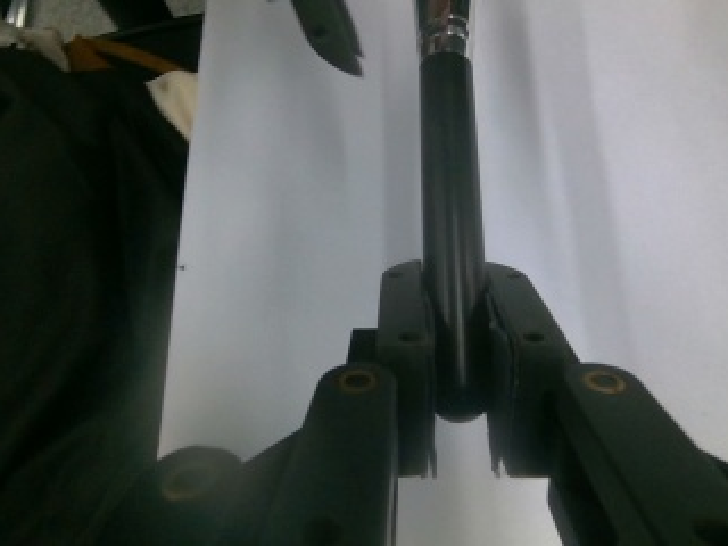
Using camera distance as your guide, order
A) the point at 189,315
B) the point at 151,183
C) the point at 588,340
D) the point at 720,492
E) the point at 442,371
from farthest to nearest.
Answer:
the point at 151,183 > the point at 189,315 > the point at 588,340 > the point at 442,371 > the point at 720,492

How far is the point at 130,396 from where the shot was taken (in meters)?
0.235

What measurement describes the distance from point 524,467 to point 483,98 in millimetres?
140

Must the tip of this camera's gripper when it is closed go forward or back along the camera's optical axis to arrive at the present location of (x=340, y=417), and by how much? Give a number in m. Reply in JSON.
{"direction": "back", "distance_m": 0.049}

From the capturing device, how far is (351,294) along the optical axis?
0.174 meters

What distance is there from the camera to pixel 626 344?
0.151 meters

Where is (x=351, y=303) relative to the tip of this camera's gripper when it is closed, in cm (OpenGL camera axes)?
(-2.3, -0.4, -6.2)

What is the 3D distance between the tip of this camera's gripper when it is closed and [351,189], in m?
0.082

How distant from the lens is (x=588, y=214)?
16.1 cm

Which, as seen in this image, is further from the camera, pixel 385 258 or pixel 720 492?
pixel 385 258

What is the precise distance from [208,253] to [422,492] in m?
0.113

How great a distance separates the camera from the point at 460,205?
94 mm

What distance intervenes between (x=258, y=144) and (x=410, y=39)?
7.1cm

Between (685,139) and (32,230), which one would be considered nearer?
(685,139)

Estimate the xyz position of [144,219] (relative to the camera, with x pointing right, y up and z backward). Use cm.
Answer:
(-11.4, 2.8, -26.9)

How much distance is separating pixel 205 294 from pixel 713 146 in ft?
0.605

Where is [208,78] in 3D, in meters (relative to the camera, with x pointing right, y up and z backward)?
(-0.062, 0.078, -0.204)

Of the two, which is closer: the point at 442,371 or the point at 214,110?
the point at 442,371

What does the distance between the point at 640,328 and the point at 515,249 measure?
47mm

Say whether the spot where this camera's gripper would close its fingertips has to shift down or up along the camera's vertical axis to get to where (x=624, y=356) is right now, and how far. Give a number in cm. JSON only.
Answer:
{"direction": "down", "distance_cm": 2.0}

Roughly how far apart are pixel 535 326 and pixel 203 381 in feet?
0.445

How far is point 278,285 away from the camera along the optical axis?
18.0 cm

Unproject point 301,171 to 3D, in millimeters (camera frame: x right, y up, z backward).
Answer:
(-23, 38, -187)

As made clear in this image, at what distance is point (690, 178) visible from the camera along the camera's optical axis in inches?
6.14

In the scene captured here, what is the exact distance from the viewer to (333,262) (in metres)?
0.177

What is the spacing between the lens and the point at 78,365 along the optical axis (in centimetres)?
22.5

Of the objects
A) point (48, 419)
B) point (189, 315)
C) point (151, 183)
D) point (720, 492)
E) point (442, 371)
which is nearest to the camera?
point (720, 492)
